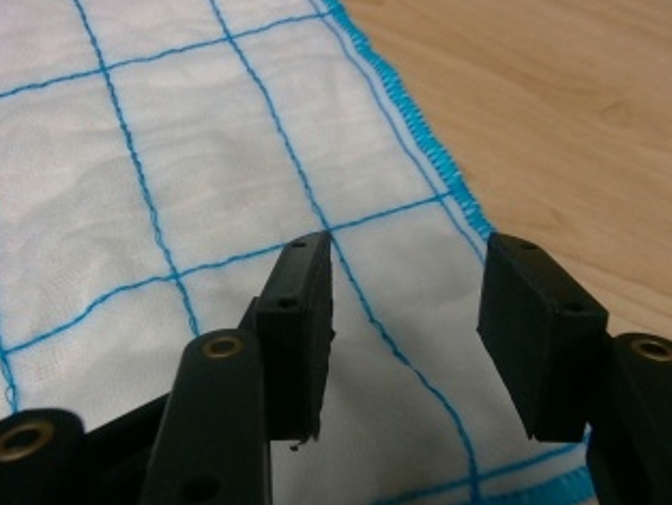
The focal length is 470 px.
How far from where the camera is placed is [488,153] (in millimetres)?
161

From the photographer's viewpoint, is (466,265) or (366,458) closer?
(366,458)

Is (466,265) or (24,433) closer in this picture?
(24,433)

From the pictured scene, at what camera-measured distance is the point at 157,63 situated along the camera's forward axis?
17.5 cm

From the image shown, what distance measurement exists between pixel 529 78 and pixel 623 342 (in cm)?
14.1

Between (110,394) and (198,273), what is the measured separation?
38 millimetres

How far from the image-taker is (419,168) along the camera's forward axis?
0.16 metres

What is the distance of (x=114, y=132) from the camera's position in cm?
16.0

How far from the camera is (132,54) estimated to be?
17.6cm

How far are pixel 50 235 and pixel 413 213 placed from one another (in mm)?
109

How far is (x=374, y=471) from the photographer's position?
0.12 meters

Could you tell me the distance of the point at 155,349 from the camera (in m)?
0.13

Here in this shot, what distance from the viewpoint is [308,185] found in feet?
0.50

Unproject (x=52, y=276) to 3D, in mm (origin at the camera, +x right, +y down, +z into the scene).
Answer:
(-80, 7, 136)

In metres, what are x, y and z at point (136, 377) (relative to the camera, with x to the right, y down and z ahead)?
(-0.052, 0.033, 0.125)

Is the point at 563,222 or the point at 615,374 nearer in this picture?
the point at 615,374

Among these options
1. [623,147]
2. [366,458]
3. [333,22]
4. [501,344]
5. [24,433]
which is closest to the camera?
[24,433]

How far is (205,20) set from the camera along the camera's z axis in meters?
0.19

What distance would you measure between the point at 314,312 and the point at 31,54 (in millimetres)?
165

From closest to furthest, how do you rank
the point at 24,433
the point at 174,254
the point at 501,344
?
the point at 24,433 < the point at 501,344 < the point at 174,254

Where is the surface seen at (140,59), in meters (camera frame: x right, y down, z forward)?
(-0.072, -0.071, 0.175)

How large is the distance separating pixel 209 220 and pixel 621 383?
11.8 cm

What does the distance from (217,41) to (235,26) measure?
0.034ft
